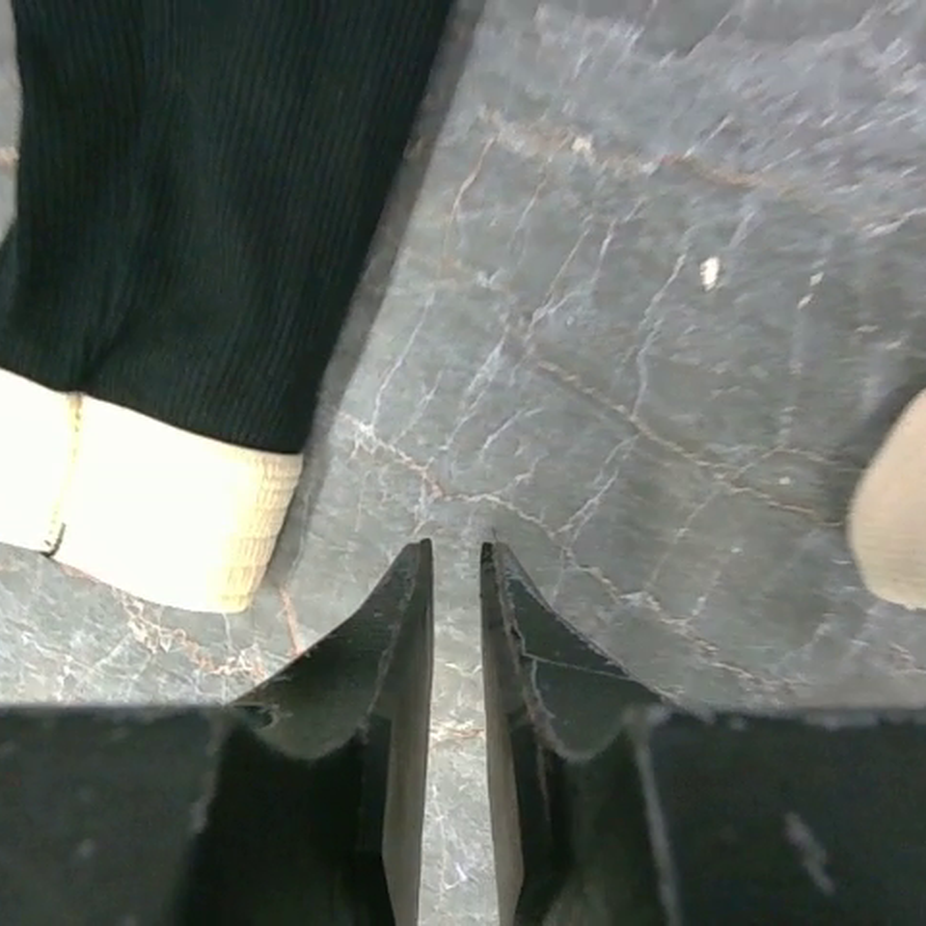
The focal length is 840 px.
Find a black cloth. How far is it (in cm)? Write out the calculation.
Location: (215, 110)
Opposite edges: (18, 170), (375, 228)
Span in the image = √((375 − 18)² + (228 − 170)²) = 362 px
Physical span ≈ 6.7 cm
Distance = focal length × physical span ÷ span in the image = 840 × 6.7 ÷ 362 = 15.5 cm
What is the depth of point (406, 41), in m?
0.15
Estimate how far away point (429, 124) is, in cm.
16.7
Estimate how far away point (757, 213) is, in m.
0.16
